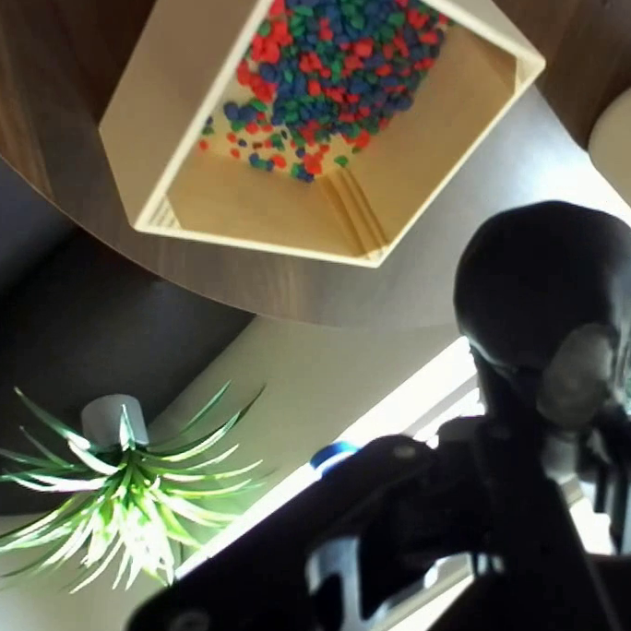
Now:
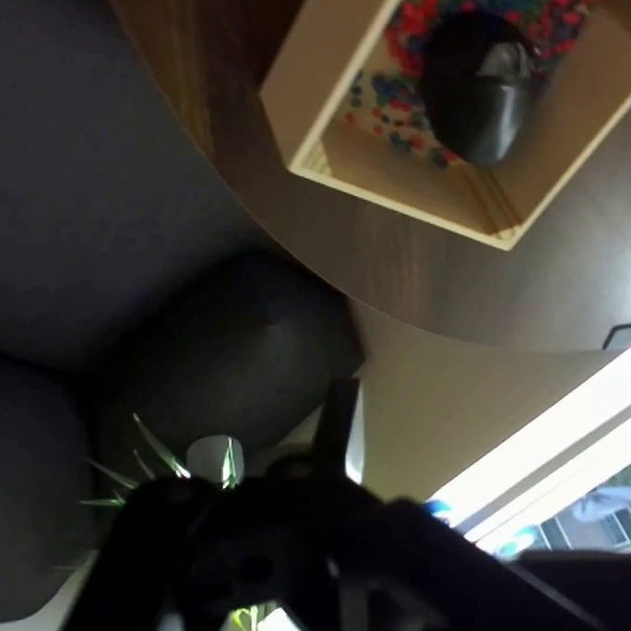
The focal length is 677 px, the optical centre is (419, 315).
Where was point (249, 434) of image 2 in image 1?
[146, 391]
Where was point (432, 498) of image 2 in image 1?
[337, 439]
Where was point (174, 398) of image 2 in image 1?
[60, 364]
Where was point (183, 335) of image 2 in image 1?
[62, 298]
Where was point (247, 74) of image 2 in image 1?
[82, 112]
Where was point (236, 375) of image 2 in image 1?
[126, 337]
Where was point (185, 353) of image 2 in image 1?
[67, 317]
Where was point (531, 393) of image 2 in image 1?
[428, 339]
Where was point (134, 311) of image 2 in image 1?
[4, 275]
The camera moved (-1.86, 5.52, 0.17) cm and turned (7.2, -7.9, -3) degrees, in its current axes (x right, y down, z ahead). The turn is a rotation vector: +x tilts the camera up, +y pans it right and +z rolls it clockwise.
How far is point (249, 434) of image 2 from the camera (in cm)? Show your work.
In image 1: (146, 391)
Lens distortion: small
Corrected for the turn = (146, 391) rotated by (-7.2, 7.9, 3) degrees = (239, 462)
Disparity in y = 462 - 434 = 28 px
Pixels from centre = 462 - 315 = 147 px
Depth = (focal length * move down - pixels from centre * move ahead) / disparity = (677 * 5.52 - 147 * 0.17) / 28 = (3737.04 - 24.99) / 28 = 3712.05 / 28 = 132.6 cm
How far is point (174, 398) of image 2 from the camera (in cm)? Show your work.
In image 1: (60, 364)
Lens distortion: small
Corrected for the turn = (60, 364) rotated by (-7.2, 7.9, 3) degrees = (164, 429)
Disparity in y = 429 - 398 = 31 px
Pixels from centre = 429 - 315 = 114 px
Depth = (focal length * move down - pixels from centre * move ahead) / disparity = (677 * 5.52 - 114 * 0.17) / 31 = (3737.04 - 19.38) / 31 = 3717.66 / 31 = 119.9 cm
